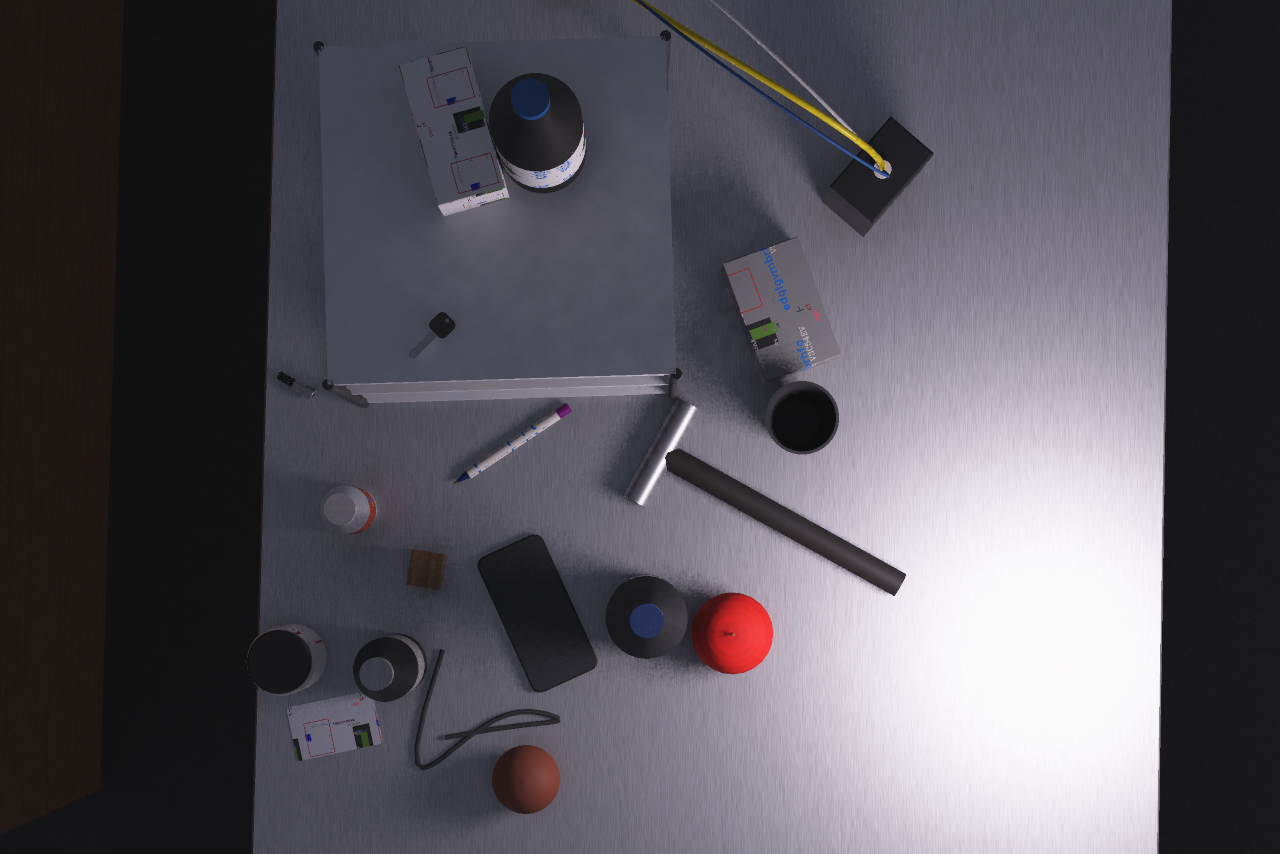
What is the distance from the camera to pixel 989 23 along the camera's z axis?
9.517 ft

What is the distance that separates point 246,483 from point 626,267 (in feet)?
4.35

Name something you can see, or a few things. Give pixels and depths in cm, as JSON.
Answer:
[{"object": "phone", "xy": [537, 613], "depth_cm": 286.9}, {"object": "card", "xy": [334, 726], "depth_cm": 287.2}]

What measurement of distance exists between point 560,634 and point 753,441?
27.0 centimetres

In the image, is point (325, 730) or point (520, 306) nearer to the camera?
point (520, 306)

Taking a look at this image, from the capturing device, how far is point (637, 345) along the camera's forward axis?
254.9 cm

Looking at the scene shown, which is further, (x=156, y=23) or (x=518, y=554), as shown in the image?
(x=156, y=23)

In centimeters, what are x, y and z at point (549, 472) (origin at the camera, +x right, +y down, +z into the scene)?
(-9.0, 4.5, 288.3)

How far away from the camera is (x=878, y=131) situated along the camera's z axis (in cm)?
277.1

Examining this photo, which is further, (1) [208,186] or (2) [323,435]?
(1) [208,186]

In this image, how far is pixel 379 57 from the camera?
2.56 metres

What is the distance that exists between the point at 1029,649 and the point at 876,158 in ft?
1.72

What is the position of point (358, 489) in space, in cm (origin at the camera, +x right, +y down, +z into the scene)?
(-27.0, 6.0, 279.9)

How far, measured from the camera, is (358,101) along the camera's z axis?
2558mm

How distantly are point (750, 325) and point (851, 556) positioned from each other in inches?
9.79

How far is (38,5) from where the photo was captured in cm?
326.3

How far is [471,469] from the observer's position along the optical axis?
9.425 feet

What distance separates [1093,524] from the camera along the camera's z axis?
2880 mm
